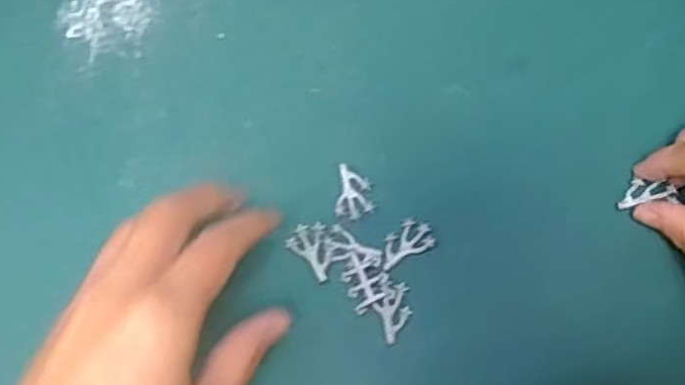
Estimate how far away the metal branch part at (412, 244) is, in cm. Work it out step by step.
Opposite edges: (382, 267), (436, 239)
True size ≈ 2.7 cm
Size in pixels = √((436 − 382)² + (267 − 239)²) = 61 px
Focal length ≈ 740 px
Distance from the camera = focal length × true size ÷ size in pixels = 740 × 2.7 ÷ 61 = 32.8 cm
